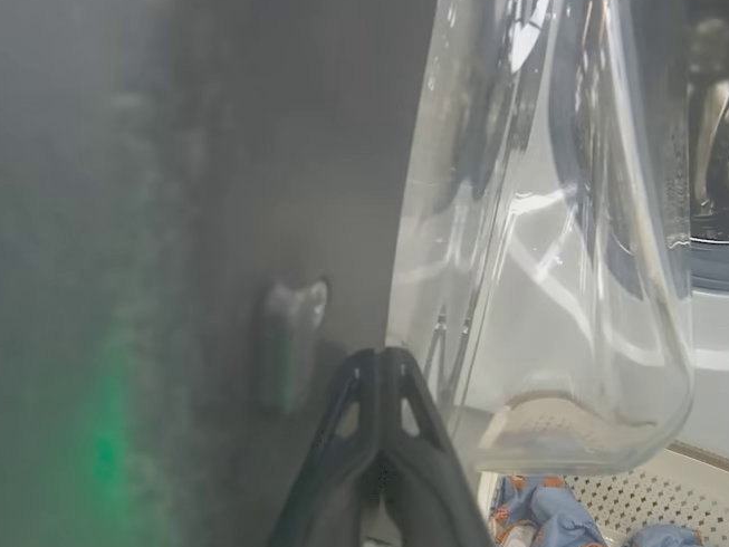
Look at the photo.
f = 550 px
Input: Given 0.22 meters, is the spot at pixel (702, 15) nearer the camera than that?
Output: no
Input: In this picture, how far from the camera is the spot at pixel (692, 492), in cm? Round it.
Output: In camera coordinates, the spot at pixel (692, 492) has a depth of 54 centimeters.
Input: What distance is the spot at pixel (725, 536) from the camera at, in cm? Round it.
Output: The z-distance from the camera to the spot at pixel (725, 536) is 53 centimeters.
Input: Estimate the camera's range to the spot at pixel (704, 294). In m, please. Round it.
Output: The distance from the camera to the spot at pixel (704, 294) is 0.49 meters.
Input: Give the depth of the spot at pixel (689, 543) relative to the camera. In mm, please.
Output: Looking through the camera, the spot at pixel (689, 543) is about 537 millimeters away.
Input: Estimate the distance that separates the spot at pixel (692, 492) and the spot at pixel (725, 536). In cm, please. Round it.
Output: The distance separating the spot at pixel (692, 492) and the spot at pixel (725, 536) is roughly 5 centimeters.
